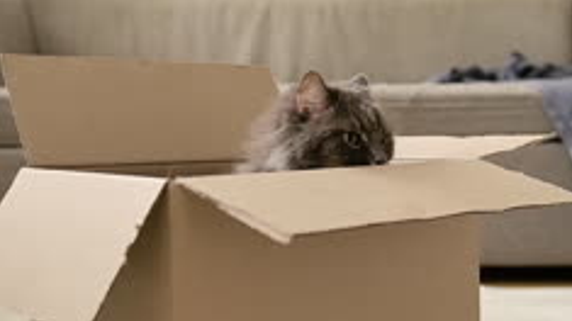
### Of the box flap at pixel (371,195) and the gray cat at pixel (320,130), which sits deeper in the scene?
Between the box flap at pixel (371,195) and the gray cat at pixel (320,130), the greater distance from the camera belongs to the gray cat.

### Which object, the sofa backrest at pixel (310,30) or the sofa seat cushion at pixel (400,108), has more distance to the camera?
Depth comparison of the sofa backrest at pixel (310,30) and the sofa seat cushion at pixel (400,108): the farther is the sofa backrest.

